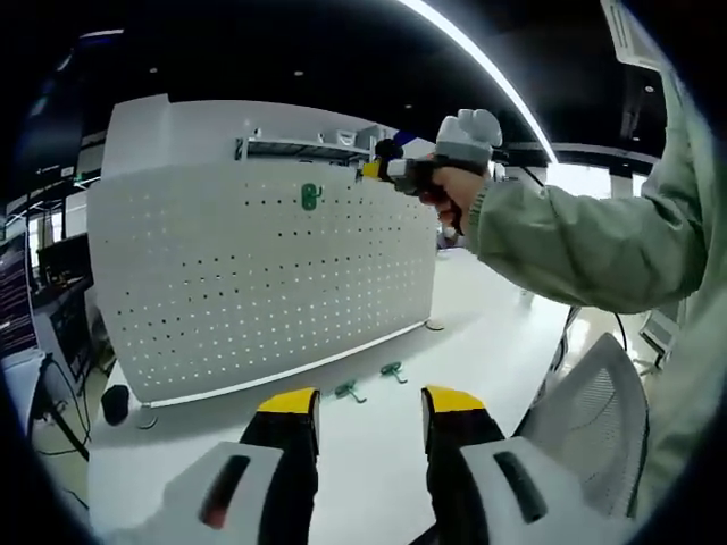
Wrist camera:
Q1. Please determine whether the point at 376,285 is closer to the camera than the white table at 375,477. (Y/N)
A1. N

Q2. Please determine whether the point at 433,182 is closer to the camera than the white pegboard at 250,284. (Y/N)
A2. Y

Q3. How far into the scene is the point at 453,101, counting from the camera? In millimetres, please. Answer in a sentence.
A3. The camera sees the point at 453,101 at a depth of 2709 mm.

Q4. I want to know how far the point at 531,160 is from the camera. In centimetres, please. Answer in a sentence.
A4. The z-distance from the camera to the point at 531,160 is 427.8 cm.

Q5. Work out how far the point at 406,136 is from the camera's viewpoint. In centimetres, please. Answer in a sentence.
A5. Along the camera's viewing axis, the point at 406,136 is 379.9 cm out.

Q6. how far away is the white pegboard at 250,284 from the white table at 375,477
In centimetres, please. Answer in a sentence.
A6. A straight line from the white table at 375,477 to the white pegboard at 250,284 would be 31.7 cm long.

